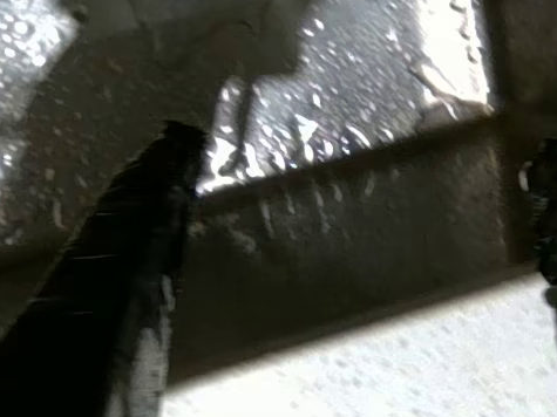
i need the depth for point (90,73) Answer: 46.1 cm
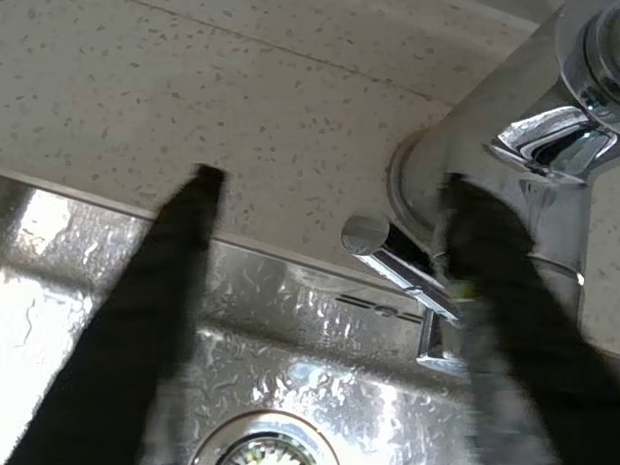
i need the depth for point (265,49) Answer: 24.3 cm
